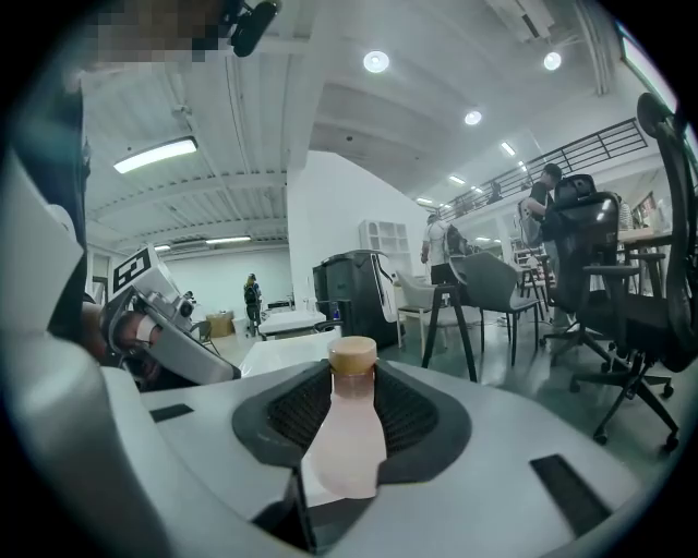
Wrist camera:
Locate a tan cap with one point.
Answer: x=352, y=352
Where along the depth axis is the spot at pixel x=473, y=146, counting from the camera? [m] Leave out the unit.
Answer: 4.10
